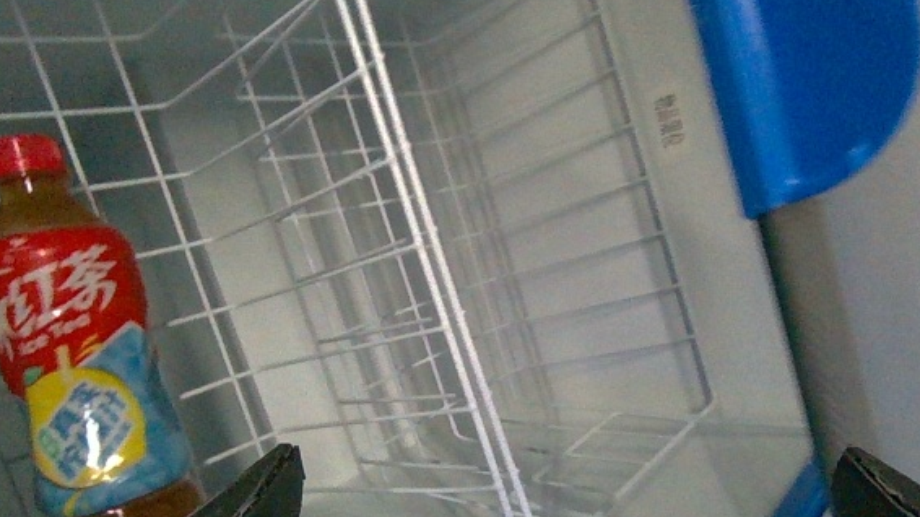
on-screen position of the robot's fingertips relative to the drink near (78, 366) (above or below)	below
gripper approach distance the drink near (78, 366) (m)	0.140
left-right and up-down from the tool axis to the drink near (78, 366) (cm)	left 18.3, down 7.5
